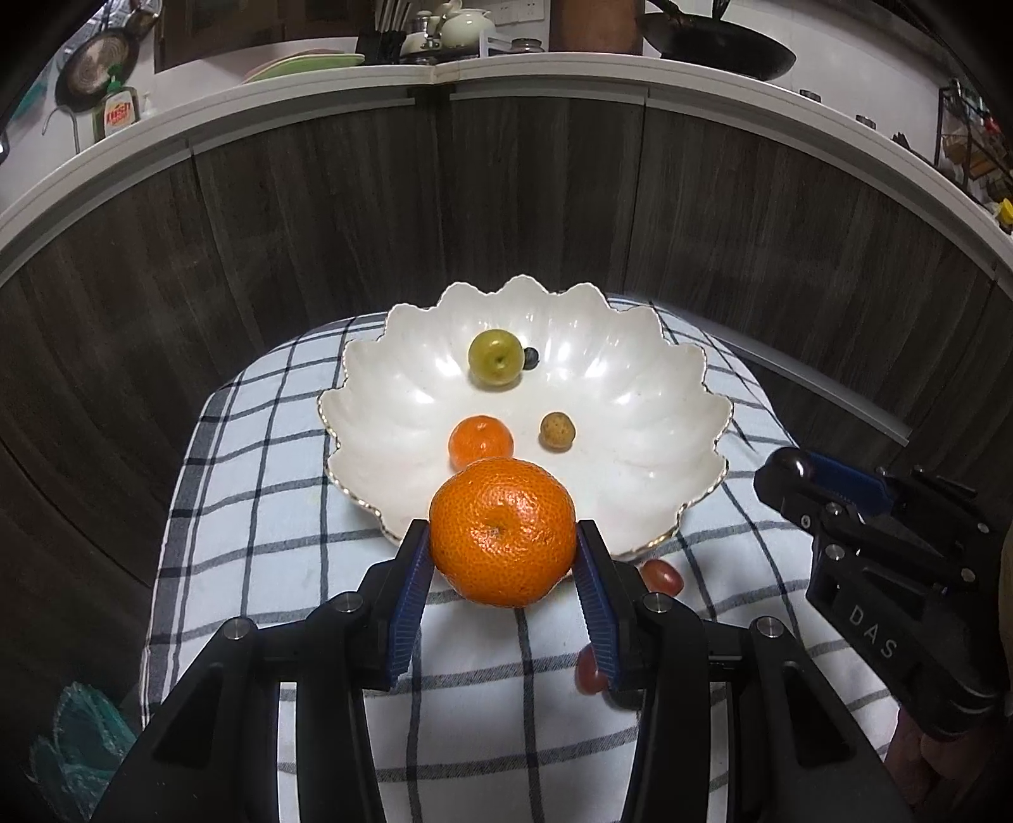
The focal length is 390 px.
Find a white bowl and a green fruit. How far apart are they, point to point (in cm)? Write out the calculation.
White bowl: pixel (641, 458), depth ≈ 28.1 cm
Green fruit: pixel (494, 352), depth ≈ 31.4 cm
Gap in the image plane ≈ 14.1 cm
Depth gap = 31.4 - 28.1 = 3.3 cm
Total distance = √(gap in the image plane² + depth gap²) = √(14.1² + 3.3²) = 14.5 cm
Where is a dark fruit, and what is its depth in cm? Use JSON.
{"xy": [592, 681], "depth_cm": 17.1}
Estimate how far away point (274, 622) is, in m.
0.197
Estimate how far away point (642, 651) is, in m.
0.063
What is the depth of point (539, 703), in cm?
17.3
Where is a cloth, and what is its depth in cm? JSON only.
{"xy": [487, 732], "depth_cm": 16.1}
